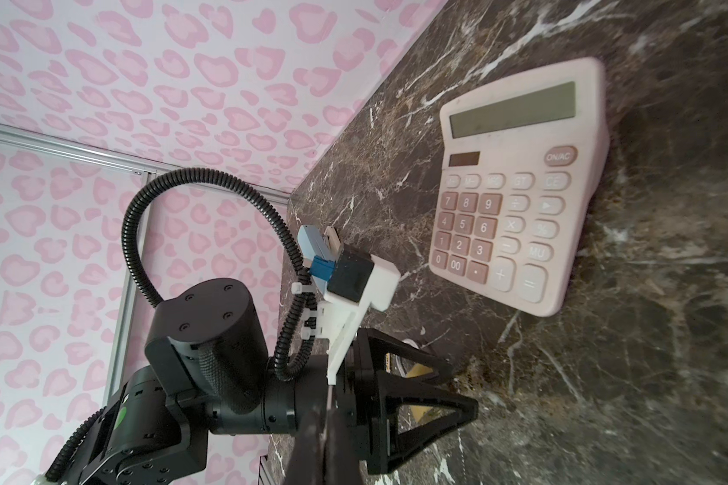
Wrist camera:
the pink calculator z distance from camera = 8 inches
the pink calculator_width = 4 inches
